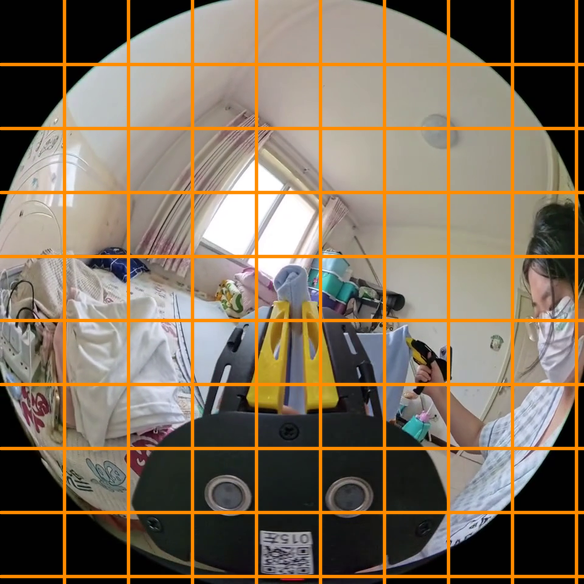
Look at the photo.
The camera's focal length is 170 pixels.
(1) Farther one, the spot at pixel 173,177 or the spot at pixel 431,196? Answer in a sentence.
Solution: The spot at pixel 431,196 is further away.
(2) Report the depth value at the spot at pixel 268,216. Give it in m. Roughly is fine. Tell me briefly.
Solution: 2.4 metres.
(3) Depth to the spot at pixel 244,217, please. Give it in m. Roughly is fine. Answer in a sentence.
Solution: The spot at pixel 244,217 sits about 2.2 metres away.
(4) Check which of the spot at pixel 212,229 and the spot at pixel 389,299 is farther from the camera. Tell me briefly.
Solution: the spot at pixel 389,299
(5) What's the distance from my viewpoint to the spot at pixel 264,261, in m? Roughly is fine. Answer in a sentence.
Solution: The depth is 2.6 metres.
